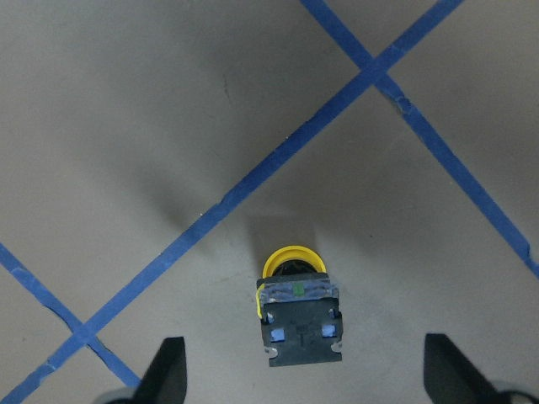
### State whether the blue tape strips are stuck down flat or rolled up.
Stuck down flat

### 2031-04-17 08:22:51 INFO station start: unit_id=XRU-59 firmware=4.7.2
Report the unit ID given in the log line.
XRU-59

### How close are the fingertips to the point at (296, 307), distance-wise, in millimetres? Number only.
15

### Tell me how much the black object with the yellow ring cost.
Can't tell from the photo

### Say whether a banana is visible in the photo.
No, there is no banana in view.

